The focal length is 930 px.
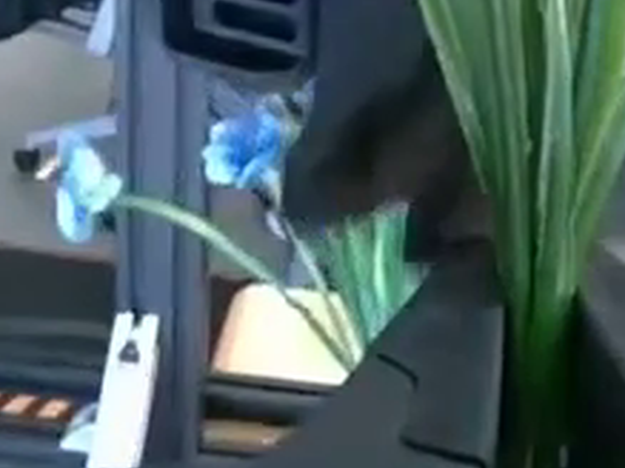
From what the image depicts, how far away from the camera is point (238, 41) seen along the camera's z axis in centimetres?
21.2

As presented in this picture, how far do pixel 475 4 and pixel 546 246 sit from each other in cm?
2.8

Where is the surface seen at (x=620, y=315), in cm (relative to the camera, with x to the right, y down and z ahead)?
(2.8, 0.7, 8.2)

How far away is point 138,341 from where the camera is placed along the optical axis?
0.457m

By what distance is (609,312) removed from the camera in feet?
0.273

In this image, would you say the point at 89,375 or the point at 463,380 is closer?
the point at 463,380

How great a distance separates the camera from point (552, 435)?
97mm

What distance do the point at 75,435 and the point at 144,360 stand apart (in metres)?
0.075

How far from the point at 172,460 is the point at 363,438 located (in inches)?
17.79

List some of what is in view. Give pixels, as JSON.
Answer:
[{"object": "blue blooms", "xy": [238, 152]}]

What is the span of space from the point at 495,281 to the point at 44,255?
215.4 cm

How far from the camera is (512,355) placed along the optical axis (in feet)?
0.306

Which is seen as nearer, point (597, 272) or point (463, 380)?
point (463, 380)

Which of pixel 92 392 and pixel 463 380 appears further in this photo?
pixel 92 392

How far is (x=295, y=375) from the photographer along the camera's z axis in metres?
0.594

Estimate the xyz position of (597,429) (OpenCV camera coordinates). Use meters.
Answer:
(0.025, 0.017, 0.082)

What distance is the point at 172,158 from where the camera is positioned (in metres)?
0.414

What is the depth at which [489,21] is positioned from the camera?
3.98 inches
